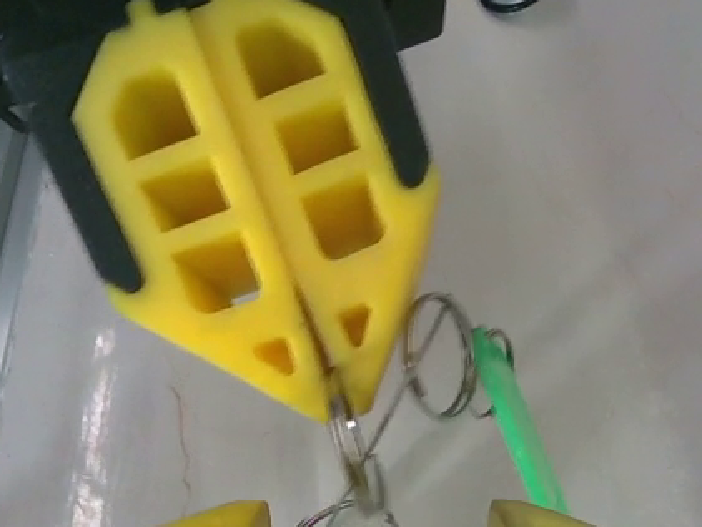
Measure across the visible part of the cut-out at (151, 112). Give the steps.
Real size ~ 1.1 cm
Edges: (115, 127), (184, 99)
Size in pixels = sqrt((184 - 115)**2 + (127 - 99)**2) = 74 px
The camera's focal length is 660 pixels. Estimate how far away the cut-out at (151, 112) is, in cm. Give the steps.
Depth = focal length * real size / size in pixels = 660 * 1.1 / 74 = 9.8 cm
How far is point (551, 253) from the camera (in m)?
0.278
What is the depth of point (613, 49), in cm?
33.6
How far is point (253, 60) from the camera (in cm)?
9.4
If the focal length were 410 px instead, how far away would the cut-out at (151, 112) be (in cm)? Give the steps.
Depth = focal length * real size / size in pixels = 410 * 1.1 / 74 = 6.1 cm
